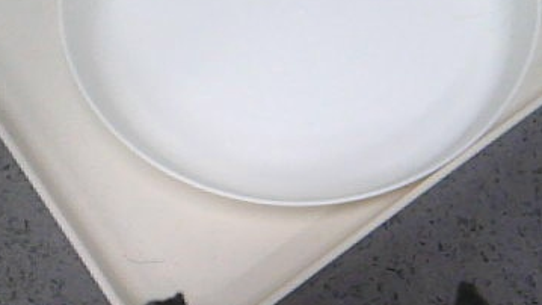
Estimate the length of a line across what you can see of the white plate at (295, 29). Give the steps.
True size ≈ 18.4 cm
Opposite edges: (62, 30), (536, 30)
Apparent size = 536 − 62 = 474 px
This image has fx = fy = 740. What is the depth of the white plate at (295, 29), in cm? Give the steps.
Depth = focal length × true size ÷ apparent size = 740 × 18.4 ÷ 474 = 28.7 cm
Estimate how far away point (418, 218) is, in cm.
27.7
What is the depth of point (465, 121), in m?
0.282
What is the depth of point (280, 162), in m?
0.282
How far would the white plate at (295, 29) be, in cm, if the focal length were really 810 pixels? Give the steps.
Depth = focal length × true size ÷ apparent size = 810 × 18.4 ÷ 474 = 31.4 cm
